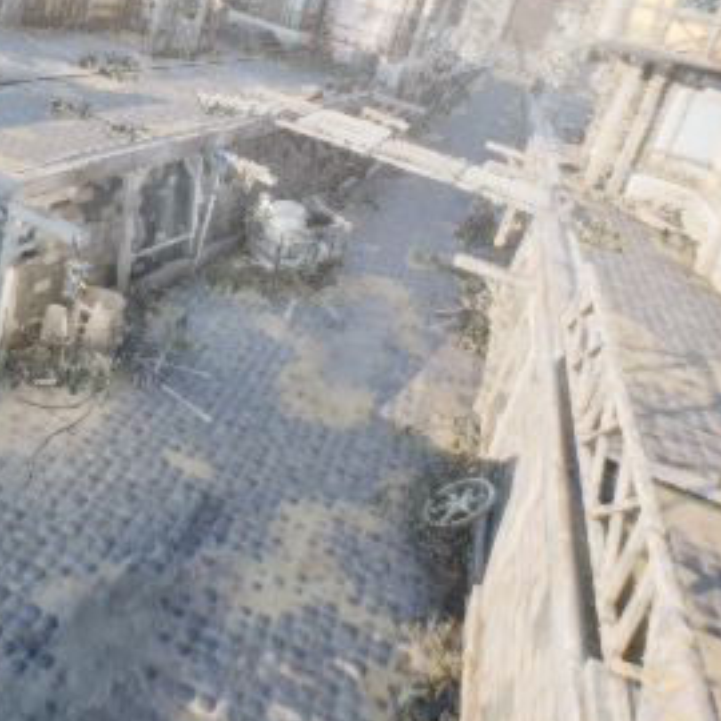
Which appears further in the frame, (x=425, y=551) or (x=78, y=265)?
(x=425, y=551)

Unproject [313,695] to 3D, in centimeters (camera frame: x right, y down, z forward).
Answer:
(-66, 377, 1106)

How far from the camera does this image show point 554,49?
57.7 metres

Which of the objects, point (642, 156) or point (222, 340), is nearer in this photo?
point (222, 340)

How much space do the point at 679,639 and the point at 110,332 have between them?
10.6 m

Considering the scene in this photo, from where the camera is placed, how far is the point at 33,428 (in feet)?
43.0

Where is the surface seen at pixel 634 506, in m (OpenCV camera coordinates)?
(2.25, 1.14, 8.37)

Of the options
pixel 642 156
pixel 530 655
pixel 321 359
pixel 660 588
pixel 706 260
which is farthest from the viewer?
pixel 642 156

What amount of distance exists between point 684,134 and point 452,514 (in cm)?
1337

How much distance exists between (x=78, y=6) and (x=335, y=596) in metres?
20.7

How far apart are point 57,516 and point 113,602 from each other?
1553 millimetres

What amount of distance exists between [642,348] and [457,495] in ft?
12.4

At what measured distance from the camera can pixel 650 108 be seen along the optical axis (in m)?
22.6

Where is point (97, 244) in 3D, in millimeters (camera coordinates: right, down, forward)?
(-5062, -2191, 15866)

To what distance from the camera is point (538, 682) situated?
9.17 metres

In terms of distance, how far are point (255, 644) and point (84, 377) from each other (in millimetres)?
5531

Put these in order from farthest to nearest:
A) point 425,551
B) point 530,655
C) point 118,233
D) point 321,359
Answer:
point 321,359 → point 118,233 → point 425,551 → point 530,655

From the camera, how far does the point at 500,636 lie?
1122 centimetres

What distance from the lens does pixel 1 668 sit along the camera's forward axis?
9645mm

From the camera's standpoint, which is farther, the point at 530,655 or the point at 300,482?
the point at 300,482

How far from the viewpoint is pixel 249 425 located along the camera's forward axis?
1525cm

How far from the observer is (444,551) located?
46.8 ft

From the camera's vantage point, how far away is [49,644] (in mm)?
10130
